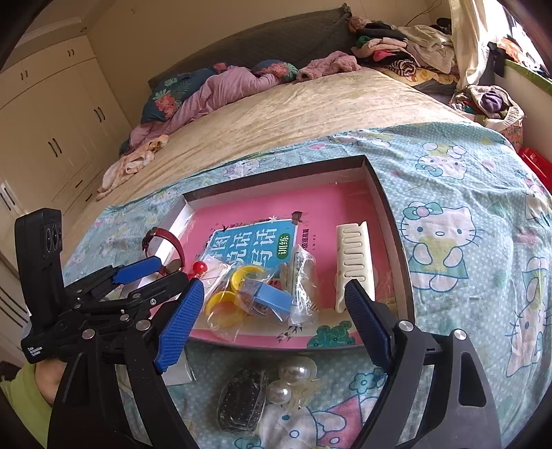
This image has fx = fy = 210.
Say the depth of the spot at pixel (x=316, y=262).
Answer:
Roughly 195 mm from the viewpoint.
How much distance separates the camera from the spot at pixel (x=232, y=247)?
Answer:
Its depth is about 251 mm.
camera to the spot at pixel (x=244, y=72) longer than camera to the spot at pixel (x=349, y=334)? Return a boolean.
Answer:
True
